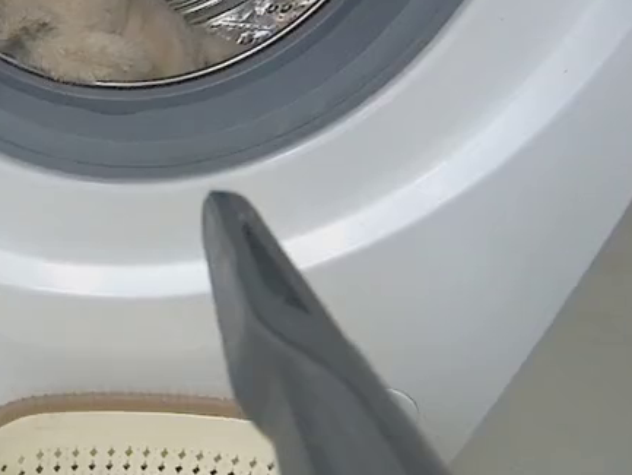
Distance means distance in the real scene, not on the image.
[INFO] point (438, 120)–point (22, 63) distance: 256 millimeters
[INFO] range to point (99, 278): 441 millimeters
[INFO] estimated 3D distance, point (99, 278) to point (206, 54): 240 millimeters
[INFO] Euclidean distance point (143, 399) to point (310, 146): 207 millimeters
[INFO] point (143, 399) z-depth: 488 millimeters
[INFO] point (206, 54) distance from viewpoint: 592 millimeters
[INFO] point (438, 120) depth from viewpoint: 441 millimeters
